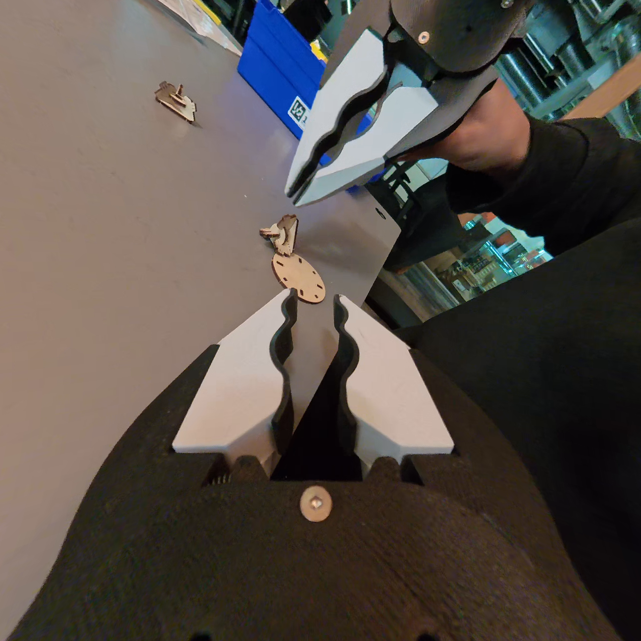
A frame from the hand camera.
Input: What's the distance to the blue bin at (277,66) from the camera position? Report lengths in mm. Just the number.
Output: 433
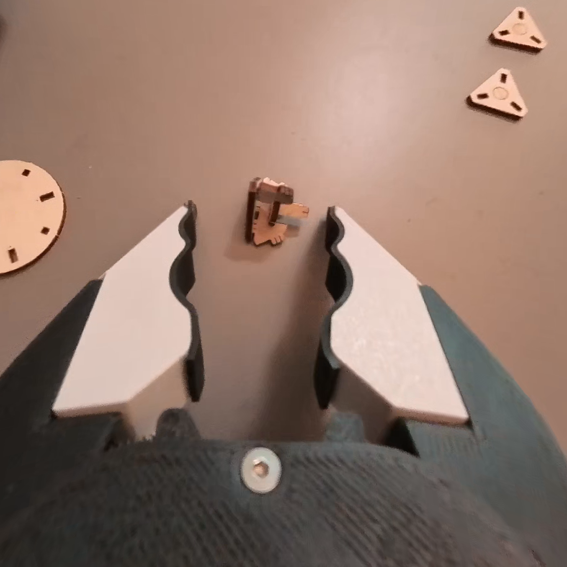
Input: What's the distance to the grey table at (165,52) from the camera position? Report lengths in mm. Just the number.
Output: 160
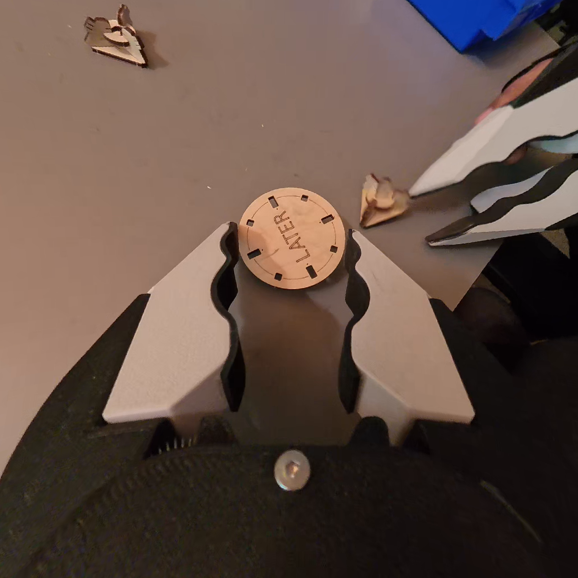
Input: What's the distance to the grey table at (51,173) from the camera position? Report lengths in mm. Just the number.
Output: 143
